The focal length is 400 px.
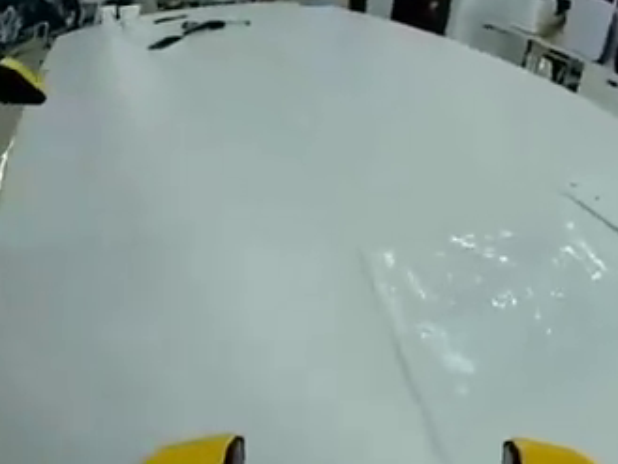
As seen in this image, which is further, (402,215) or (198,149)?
(198,149)

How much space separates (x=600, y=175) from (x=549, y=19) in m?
2.59

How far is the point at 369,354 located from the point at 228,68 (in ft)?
1.96

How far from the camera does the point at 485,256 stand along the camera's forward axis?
29.4cm

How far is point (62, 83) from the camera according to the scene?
0.64 m

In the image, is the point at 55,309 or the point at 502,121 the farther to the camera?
the point at 502,121

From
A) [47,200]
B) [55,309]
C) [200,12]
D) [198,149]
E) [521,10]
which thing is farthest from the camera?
[521,10]

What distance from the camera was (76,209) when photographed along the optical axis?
32.0 cm

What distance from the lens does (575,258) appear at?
0.30 meters

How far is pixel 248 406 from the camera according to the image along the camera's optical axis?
0.19 m

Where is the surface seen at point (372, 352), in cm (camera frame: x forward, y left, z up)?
(22.2, -3.6, -7.0)

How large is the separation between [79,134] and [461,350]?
19.51 inches

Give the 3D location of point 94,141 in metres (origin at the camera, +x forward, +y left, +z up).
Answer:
(0.426, 0.264, 0.110)

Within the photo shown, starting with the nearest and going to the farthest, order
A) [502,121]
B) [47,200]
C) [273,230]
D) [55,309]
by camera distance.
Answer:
1. [55,309]
2. [273,230]
3. [47,200]
4. [502,121]

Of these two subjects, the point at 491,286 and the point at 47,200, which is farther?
the point at 47,200

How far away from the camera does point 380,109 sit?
1.735 feet

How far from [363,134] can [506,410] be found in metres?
0.35

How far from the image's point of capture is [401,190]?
1.187 ft

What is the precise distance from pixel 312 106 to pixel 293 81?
0.12 m

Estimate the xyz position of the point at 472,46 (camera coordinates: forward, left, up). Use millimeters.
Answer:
(2565, -1173, 1424)

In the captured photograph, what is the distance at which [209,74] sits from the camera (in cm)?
62.8

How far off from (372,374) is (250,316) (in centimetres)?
8.2

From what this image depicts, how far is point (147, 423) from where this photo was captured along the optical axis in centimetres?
17.9
